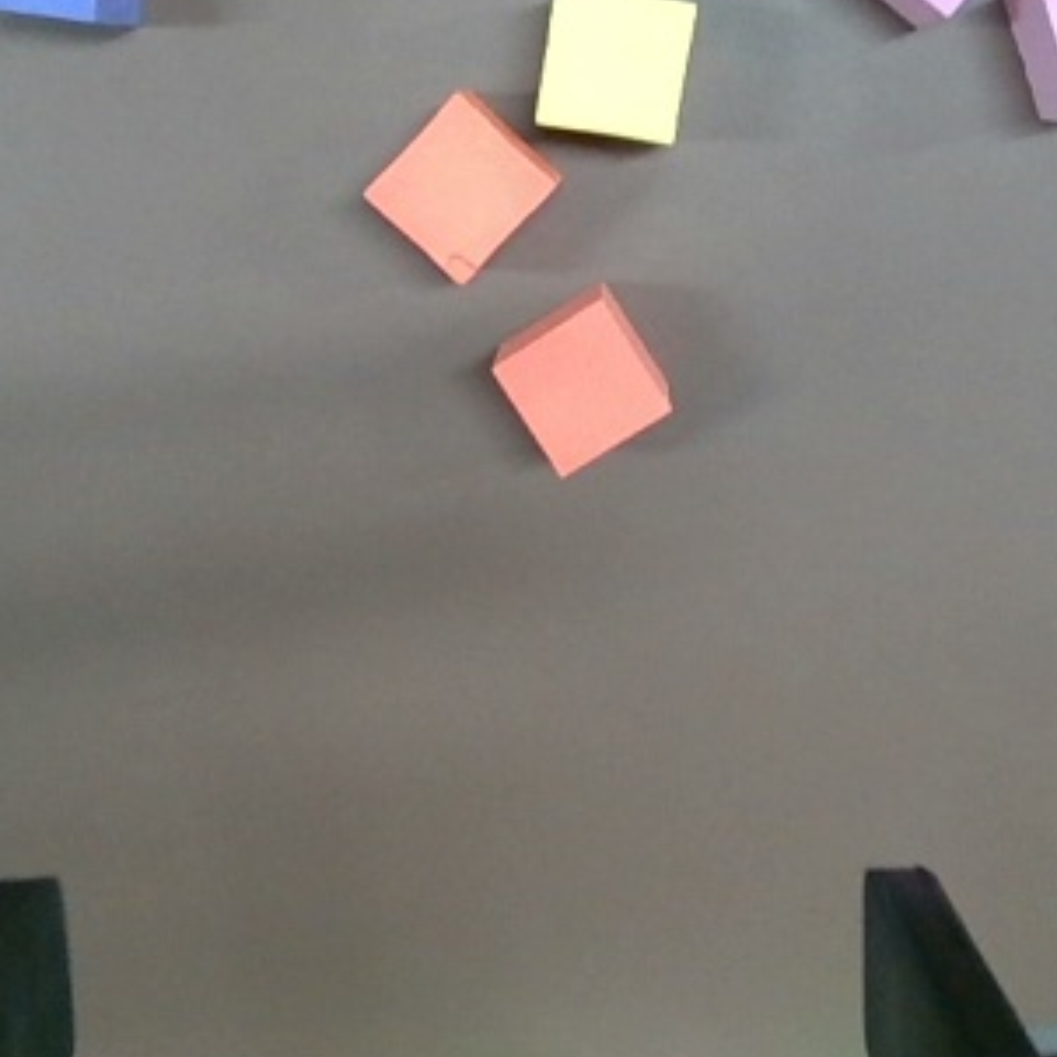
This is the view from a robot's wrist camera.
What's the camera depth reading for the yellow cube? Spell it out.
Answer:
Fifty-seven centimetres.
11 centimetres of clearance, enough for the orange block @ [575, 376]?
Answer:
Yes.
